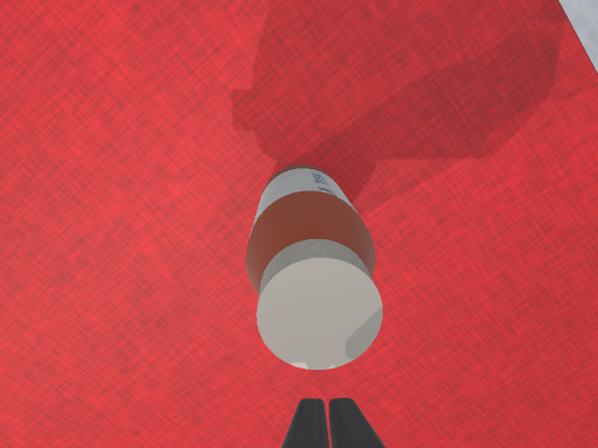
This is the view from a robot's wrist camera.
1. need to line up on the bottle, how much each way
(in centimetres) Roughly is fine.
0 to the left, then 3 up
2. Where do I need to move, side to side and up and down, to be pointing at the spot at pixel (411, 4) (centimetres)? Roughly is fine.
5 to the right, then 11 up
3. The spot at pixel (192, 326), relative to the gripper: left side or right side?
left
